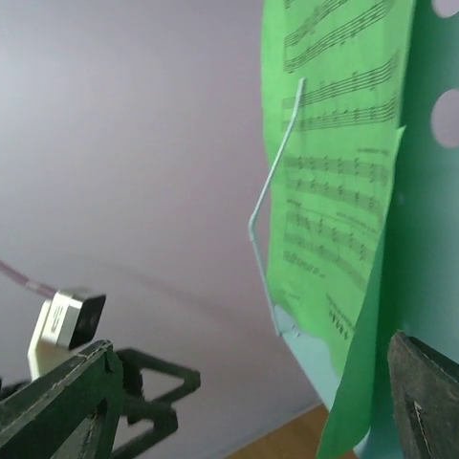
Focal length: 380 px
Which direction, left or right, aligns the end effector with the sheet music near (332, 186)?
right

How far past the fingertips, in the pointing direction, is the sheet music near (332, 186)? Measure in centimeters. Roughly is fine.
14

